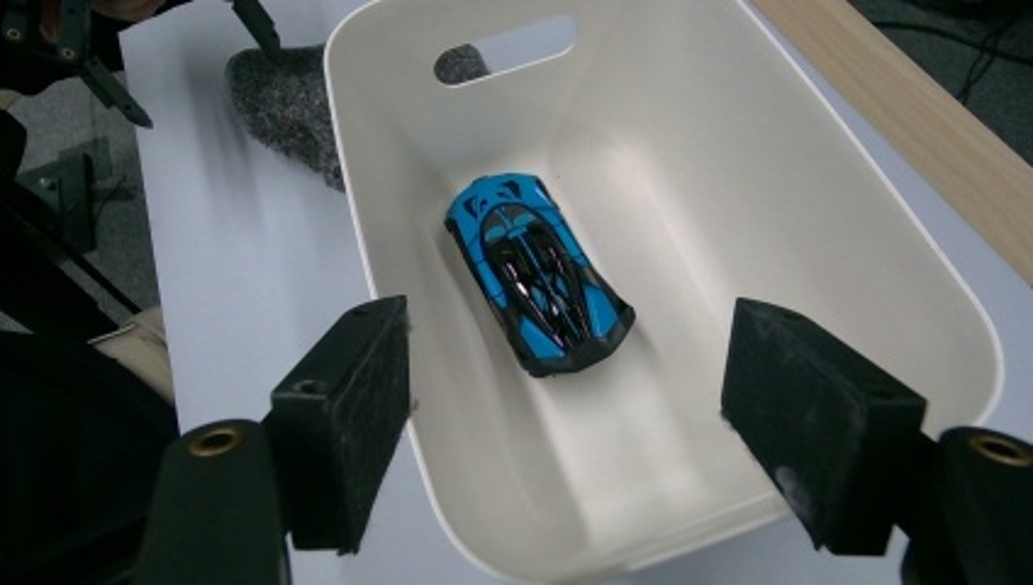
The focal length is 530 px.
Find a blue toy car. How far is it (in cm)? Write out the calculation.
Pixel: (537, 269)
Edges: (490, 305), (575, 244)
Apparent span = sqrt((575 - 490)**2 + (305 - 244)**2) = 105 px
Real span ~ 6.3 cm
Distance = focal length * real span / apparent span = 530 * 6.3 / 105 = 31.8 cm
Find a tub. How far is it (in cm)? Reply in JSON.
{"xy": [853, 244], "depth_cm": 21.3}
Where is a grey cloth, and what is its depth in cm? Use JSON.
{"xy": [286, 103], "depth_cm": 35.1}
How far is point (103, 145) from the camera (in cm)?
135.8
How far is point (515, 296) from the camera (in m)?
0.30
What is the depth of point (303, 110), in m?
0.34
